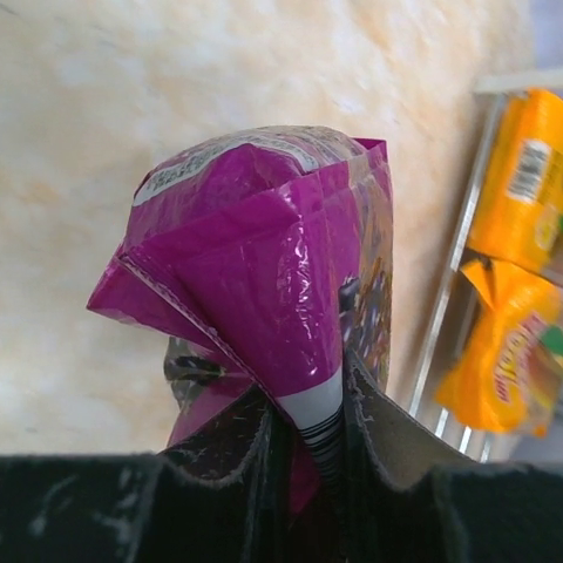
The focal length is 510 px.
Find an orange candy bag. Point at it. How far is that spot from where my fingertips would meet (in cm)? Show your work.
Where the fingertips would meet: pixel (317, 355), depth ≈ 14.9 cm
Orange candy bag: pixel (497, 392), depth ≈ 38.6 cm
Forward = object depth - fingertip depth = 38.6 - 14.9 = 23.7 cm
Right of the fingertips ≈ 13.1 cm
Down from the fingertips ≈ 6.2 cm
Straight-line distance = √(forward² + right² + down²) = √(23.7² + 13.1² + 6.2²) = 27.8 cm
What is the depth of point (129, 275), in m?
0.113
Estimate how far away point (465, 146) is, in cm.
45.4
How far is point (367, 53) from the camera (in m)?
0.344
